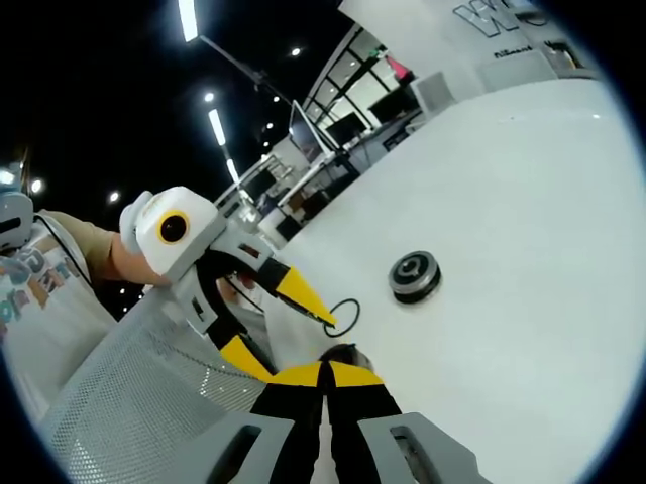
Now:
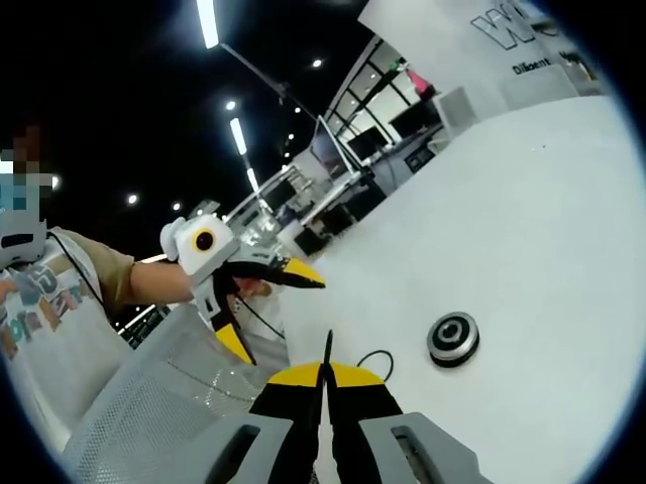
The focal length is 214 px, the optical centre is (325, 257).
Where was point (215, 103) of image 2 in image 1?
[194, 95]
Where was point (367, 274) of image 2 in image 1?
[339, 240]
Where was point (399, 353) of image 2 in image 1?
[364, 298]
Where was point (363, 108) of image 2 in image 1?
[343, 95]
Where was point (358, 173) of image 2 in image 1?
[333, 154]
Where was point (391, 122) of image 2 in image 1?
[370, 108]
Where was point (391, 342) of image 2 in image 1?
[357, 291]
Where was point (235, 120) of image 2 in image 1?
[214, 111]
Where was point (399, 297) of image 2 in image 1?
[365, 253]
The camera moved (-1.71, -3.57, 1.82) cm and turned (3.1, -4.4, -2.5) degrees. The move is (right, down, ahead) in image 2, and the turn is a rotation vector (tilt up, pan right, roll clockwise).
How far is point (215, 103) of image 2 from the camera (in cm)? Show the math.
Same point in image 1: (194, 95)
Lens distortion: too large to triangulate
Estimated depth ≈ 175.5 cm
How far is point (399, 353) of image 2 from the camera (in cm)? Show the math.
Same point in image 1: (364, 298)
Lens distortion: too large to triangulate
Estimated depth ≈ 17.4 cm
